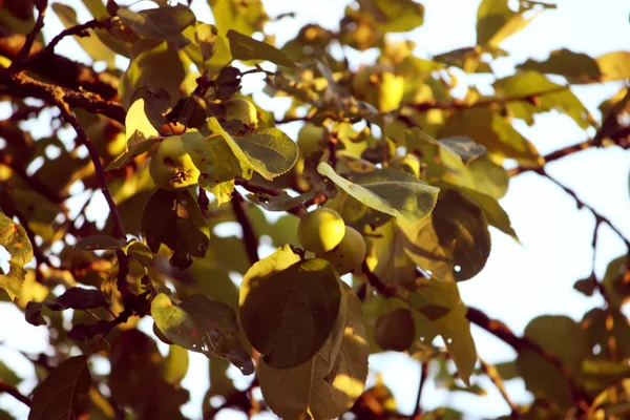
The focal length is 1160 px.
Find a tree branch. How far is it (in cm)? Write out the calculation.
Location: (483, 101)
Endpoints: (403, 105), (567, 88)
Span in the image = √((567 - 403)² + (105 - 88)²) = 165 px
Physical span ≈ 14.6 cm
Distance = focal length · physical span / span in the image = 1160 · 14.6 / 165 = 102.6 cm
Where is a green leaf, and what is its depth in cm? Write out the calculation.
Location: (289, 307)
Endpoints: (277, 368), (297, 256)
Span in the image = √((297 - 277)² + (368 - 256)²) = 114 px
Physical span ≈ 6.3 cm
Distance = focal length · physical span / span in the image = 1160 · 6.3 / 114 = 64.1 cm
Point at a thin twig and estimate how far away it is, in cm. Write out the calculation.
Location: (83, 141)
Endpoints: (20, 74), (125, 237)
Span in the image = √((125 - 20)² + (237 - 74)²) = 194 px
Physical span ≈ 12.2 cm
Distance = focal length · physical span / span in the image = 1160 · 12.2 / 194 = 72.9 cm
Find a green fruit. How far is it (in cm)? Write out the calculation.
Location: (172, 166)
Endpoints: (164, 139), (180, 188)
Span in the image = √((180 - 164)² + (188 - 139)²) = 52 px
Physical span ≈ 2.9 cm
Distance = focal length · physical span / span in the image = 1160 · 2.9 / 52 = 64.7 cm
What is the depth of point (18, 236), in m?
0.667
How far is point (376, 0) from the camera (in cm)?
108.4
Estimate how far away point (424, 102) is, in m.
1.055
